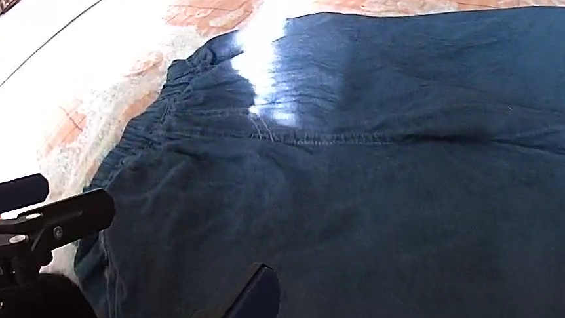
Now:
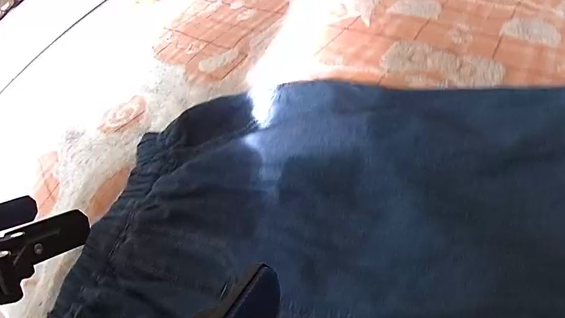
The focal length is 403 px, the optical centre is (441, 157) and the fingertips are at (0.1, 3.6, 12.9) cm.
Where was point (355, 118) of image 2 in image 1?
[345, 30]
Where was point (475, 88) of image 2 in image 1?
[434, 14]
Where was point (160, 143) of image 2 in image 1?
[189, 63]
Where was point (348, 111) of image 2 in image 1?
[340, 26]
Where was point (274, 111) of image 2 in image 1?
[286, 29]
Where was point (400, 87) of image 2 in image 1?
[378, 16]
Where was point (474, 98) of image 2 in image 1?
[434, 17]
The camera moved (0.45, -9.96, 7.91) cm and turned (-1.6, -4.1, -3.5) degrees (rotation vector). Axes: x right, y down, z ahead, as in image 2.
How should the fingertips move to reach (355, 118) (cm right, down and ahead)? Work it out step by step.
Match in image 1: (345, 30)
Lens distortion: too large to triangulate
Depth ≈ 25.8 cm
Right of the camera ≈ -5.7 cm
Down from the camera ≈ -2.6 cm
Offset = (right, down, depth) - fingertips = (-5.7, -2.6, 25.8) - (0.1, 3.6, 12.9) = (-5.8, -6.2, 12.9) cm
Between the fingers? no
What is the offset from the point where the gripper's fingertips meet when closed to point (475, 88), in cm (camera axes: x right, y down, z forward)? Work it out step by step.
Match in image 1: (434, 14)
Lens distortion: too large to triangulate
Depth ≈ 29.0 cm
Right of the camera = (x - centre x) · depth / focal length = (475 - 441) · 29.0 / 403 = 2.4 cm
Down from the camera = (y - centre y) · depth / focal length = (88 - 157) · 29.0 / 403 = -5.0 cm
Offset = (right, down, depth) - fingertips = (2.4, -5.0, 29.0) - (0.1, 3.6, 12.9) = (2.3, -8.6, 16.1) cm
Between the fingers? no
